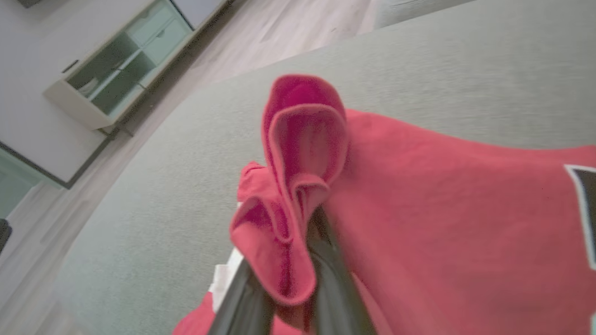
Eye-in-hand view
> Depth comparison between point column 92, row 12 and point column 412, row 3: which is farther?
point column 92, row 12
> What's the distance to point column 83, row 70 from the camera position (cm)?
176
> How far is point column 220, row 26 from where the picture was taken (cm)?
266
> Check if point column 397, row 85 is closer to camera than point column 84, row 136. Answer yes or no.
yes
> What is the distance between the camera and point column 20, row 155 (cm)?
165
